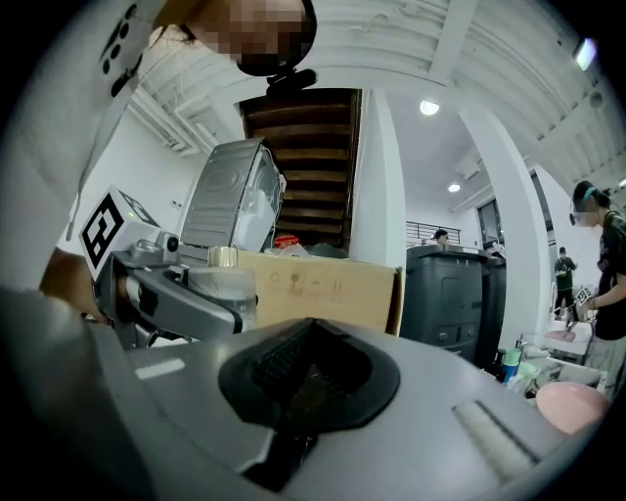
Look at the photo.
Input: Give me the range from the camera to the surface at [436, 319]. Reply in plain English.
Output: The camera is 59.8 centimeters from the surface at [436, 319].
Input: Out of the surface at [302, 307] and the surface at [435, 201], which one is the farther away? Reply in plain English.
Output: Looks like the surface at [435, 201].
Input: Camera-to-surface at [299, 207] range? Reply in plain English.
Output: 216.2 centimeters, roughly.
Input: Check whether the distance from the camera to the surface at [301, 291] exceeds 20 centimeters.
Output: Yep.
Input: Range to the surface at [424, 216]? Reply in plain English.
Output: 548.7 centimeters.
